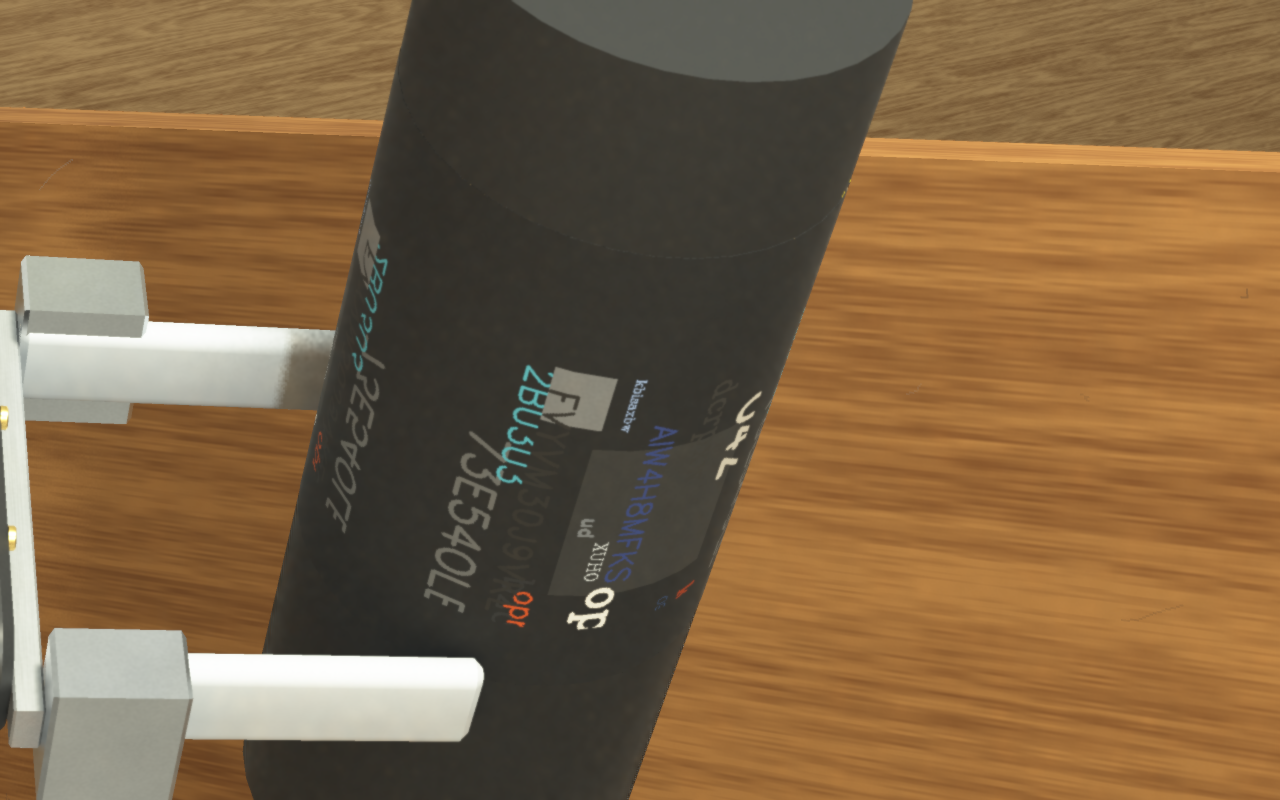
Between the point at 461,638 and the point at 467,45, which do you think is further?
the point at 461,638

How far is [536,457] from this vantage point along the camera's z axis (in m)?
0.60

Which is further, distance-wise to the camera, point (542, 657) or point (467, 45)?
point (542, 657)

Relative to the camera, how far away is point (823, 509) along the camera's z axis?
0.93m

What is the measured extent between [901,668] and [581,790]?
0.881 ft

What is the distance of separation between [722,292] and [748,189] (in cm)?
2.5

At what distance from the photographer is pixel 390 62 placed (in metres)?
2.79

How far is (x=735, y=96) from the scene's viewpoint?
1.777 feet

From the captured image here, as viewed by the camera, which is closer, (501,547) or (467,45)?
(467,45)

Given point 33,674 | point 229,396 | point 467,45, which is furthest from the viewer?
point 229,396

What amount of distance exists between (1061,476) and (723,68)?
0.36 m

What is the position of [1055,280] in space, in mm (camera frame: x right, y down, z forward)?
(112, -32, 855)

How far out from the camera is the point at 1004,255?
86.2 centimetres

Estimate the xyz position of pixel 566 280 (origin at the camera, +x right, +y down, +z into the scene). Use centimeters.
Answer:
(-1.3, -2.1, 56.9)

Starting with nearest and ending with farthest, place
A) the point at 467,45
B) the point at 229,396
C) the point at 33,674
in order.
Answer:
the point at 467,45
the point at 33,674
the point at 229,396

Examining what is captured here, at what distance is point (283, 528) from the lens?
3.477 feet

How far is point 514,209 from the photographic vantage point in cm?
56.3

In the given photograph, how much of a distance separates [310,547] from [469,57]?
0.14m

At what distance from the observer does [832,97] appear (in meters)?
0.55

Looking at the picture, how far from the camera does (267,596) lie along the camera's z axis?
3.525 feet

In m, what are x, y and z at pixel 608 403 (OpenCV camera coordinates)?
(-0.006, 0.001, 0.587)

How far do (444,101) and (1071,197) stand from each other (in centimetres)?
31.7

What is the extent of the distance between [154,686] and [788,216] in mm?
149
